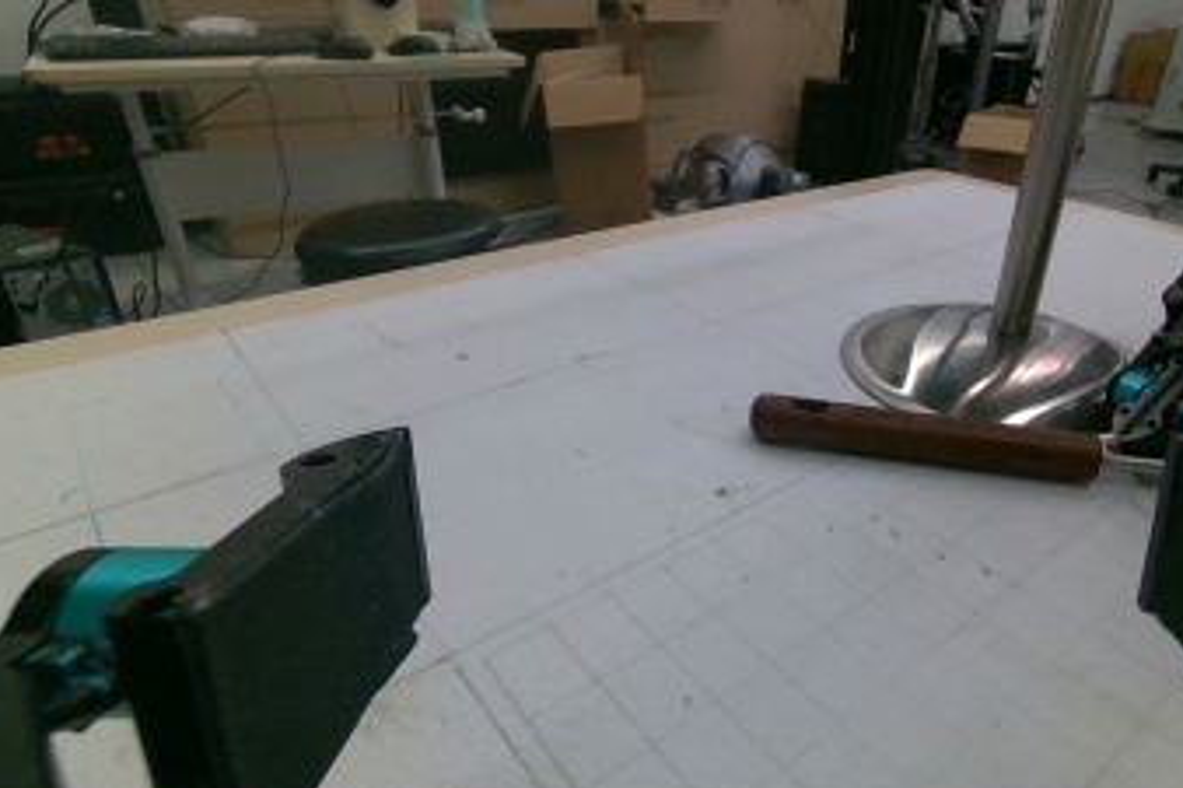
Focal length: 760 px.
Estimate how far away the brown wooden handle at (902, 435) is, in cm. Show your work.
Physical size ~ 13.1 cm
Edges: (750, 416), (1101, 461)
Apparent size = sqrt((1101 - 750)**2 + (461 - 416)**2) = 354 px
Distance = focal length * physical size / apparent size = 760 * 13.1 / 354 = 28.1 cm
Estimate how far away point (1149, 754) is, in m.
0.18
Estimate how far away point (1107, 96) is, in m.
3.67
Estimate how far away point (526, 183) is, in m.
2.32
